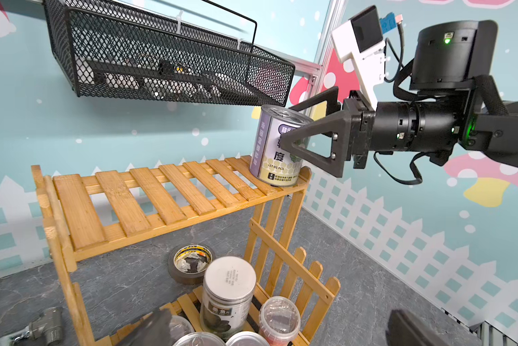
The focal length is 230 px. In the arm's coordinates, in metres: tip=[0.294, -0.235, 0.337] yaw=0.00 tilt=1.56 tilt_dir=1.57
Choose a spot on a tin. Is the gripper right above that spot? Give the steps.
Tin: at (274, 166)
Going straight down, the gripper lands: below the image
Error right in the image ~ 0.000 m
Error up in the image ~ 0.217 m
Image right, in the arm's axes = (cos(yaw), sin(yaw)) = (cos(0.00), sin(0.00)) = (1.000, 0.000)
Image up, in the arm's axes = (-sin(yaw), cos(yaw)) = (0.000, 1.000)
Move = error right * image right + error up * image up = 0.000 * (1.000, 0.000) + 0.217 * (0.000, 1.000) = (0.000, 0.217) m
Goal = tip + move = (0.294, -0.235) + (0.000, 0.217) = (0.294, -0.018) m
Distance to move = sqrt(0.000**2 + 0.217**2) = 0.217 m
Lined up (within 0.02 m)? 0.217 >= 0.02, so no
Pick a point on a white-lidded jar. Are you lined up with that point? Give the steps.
White-lidded jar: at (229, 277)
Going straight down, the gripper lands: below the image
Error right in the image ~ -0.034 m
Error up in the image ~ 0.203 m
Image right, in the arm's axes = (cos(yaw), sin(yaw)) = (cos(0.00), sin(0.00)) = (1.000, 0.000)
Image up, in the arm's axes = (-sin(yaw), cos(yaw)) = (0.000, 1.000)
Move = error right * image right + error up * image up = -0.034 * (1.000, 0.000) + 0.203 * (0.000, 1.000) = (-0.034, 0.203) m
Goal = tip + move = (0.294, -0.235) + (-0.034, 0.203) = (0.260, -0.032) m
Distance to move = sqrt((-0.034)**2 + 0.203**2) = 0.206 m
Lined up (within 0.02 m)? 0.206 >= 0.02, so no
